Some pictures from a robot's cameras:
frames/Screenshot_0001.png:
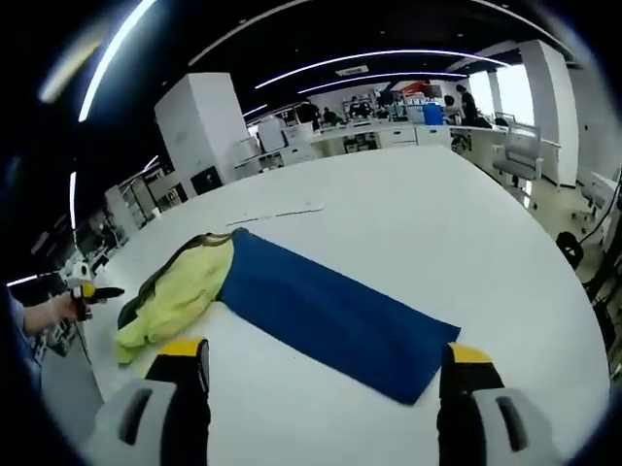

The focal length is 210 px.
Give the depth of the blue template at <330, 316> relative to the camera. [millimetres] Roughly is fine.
approx. 206 mm

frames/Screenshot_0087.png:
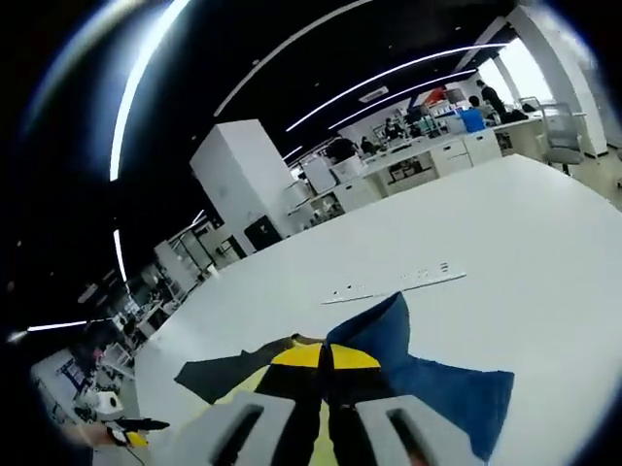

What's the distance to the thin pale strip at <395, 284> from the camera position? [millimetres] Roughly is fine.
approx. 343 mm

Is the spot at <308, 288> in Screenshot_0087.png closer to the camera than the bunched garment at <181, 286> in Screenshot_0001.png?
no

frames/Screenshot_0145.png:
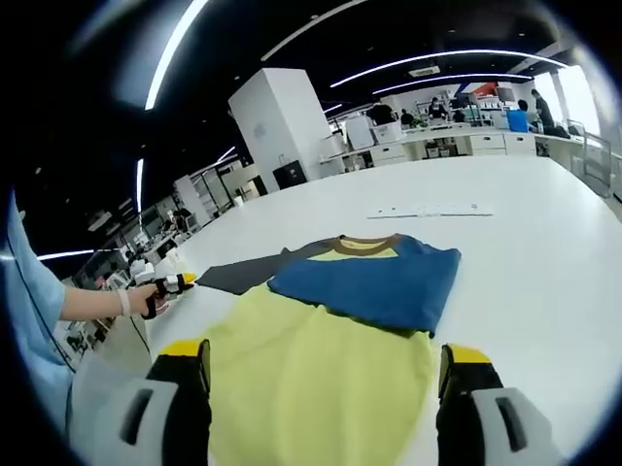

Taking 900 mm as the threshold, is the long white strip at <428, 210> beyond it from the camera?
no

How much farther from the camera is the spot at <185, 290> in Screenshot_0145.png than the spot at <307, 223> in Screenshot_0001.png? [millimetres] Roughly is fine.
90 mm

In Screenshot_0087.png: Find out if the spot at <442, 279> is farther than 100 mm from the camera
yes

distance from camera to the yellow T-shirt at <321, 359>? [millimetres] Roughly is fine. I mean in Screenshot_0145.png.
approx. 196 mm

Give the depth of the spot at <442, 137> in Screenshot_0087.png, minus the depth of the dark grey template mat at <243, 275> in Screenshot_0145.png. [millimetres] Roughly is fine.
1555 mm

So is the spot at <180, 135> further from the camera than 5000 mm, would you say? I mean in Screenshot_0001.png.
no

